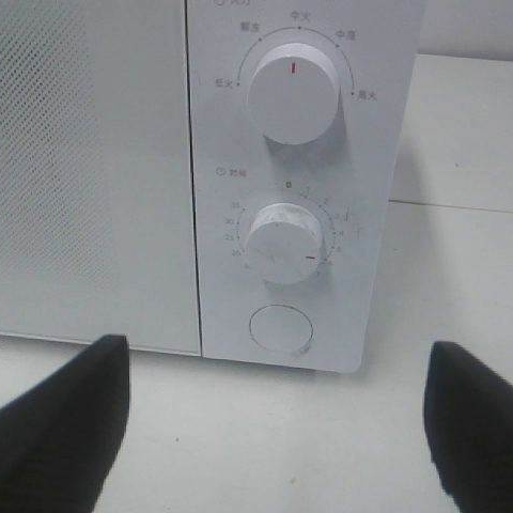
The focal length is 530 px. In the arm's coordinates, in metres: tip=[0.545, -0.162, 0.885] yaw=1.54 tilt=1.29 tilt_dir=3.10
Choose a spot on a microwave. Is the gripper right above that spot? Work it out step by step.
Microwave: pixel (168, 170)
Where the gripper would land: below the image
Gap right in the image ≈ -0.049 m
Gap up in the image ≈ 0.144 m
Image right, in the arm's axes = (cos(yaw), sin(yaw)) = (cos(1.54), sin(1.54)) = (0.031, 1.000)
Image up, in the arm's axes = (-sin(yaw), cos(yaw)) = (-1.000, 0.031)
Move = gap right · image right + gap up · image up = -0.049 · (0.031, 1.000) + 0.144 · (-1.000, 0.031) = (-0.146, -0.045) m
New position = tip + move = (0.545, -0.162) + (-0.146, -0.045) = (0.399, -0.207) m
Distance to move = √((-0.146)² + (-0.045)²) = 0.153 m
Lined up (within 0.02 m)? 0.153 ≥ 0.02, so no
